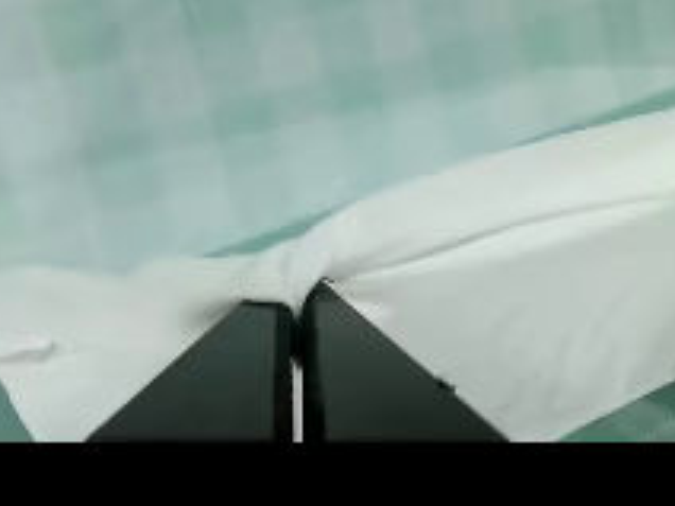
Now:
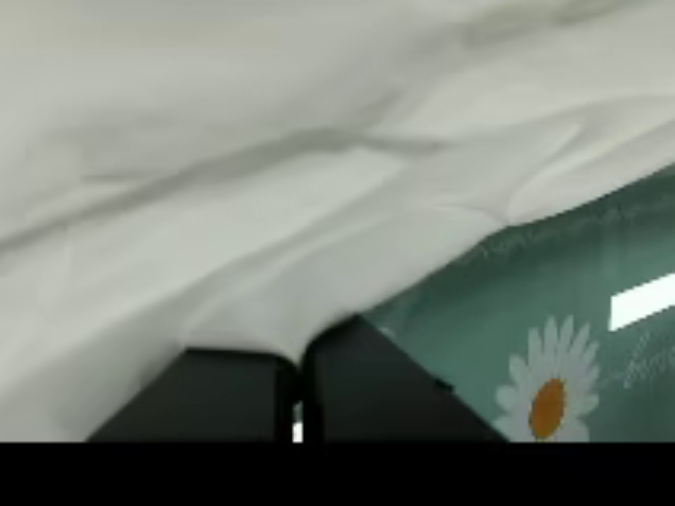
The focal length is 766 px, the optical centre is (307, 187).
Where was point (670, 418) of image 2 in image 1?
out of view
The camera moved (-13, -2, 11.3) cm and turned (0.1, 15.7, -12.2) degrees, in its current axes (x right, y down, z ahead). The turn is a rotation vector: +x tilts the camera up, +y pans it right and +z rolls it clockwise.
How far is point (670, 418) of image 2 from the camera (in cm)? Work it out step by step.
Match in image 1: out of view, so can't triangulate
Depth: about 57.3 cm
